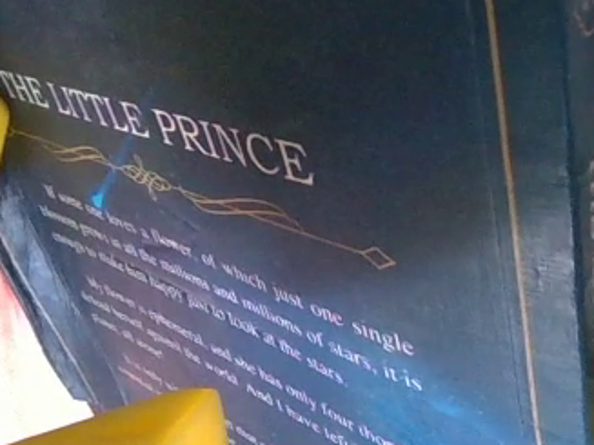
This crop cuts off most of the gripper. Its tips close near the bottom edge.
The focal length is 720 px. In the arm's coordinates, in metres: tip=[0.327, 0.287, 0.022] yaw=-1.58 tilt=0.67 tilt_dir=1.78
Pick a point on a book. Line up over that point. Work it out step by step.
Book: pixel (297, 46)
Where the gripper would land: (440, 398)
Gap right in the picture ≈ -0.018 m
Gap up in the picture ≈ 0.047 m
Picture right, in the arm's axes = (cos(yaw), sin(yaw)) = (cos(-1.58), sin(-1.58)) = (-0.009, -1.000)
Picture up, in the arm's axes = (-sin(yaw), cos(yaw)) = (1.000, -0.009)
Move = gap right × picture right + gap up × picture up = -0.018 × (-0.009, -1.000) + 0.047 × (1.000, -0.009) = (0.047, 0.018) m
New position = tip + move = (0.327, 0.287) + (0.047, 0.018) = (0.374, 0.305) m
Distance to move = √(0.047² + 0.018²) = 0.050 m
Lined up already (within 0.02 m)? 0.050 ≥ 0.02, so no
